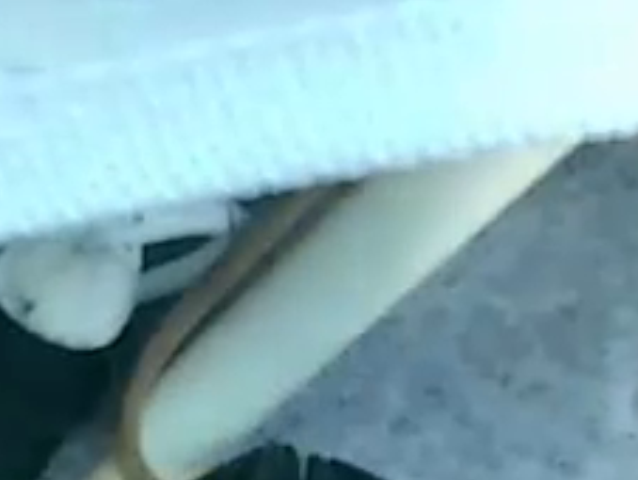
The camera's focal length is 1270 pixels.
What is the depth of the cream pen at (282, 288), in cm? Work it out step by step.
Actual span: about 1.5 cm
Opposite edges: (237, 239), (340, 351)
Span in the image = sqrt((340 - 237)^2 + (351 - 239)^2) = 152 px
Distance from the camera = focal length * actual span / span in the image = 1270 * 1.5 / 152 = 12.5 cm
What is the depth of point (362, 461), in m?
0.141
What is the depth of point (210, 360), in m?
0.127
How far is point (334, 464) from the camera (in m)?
0.121
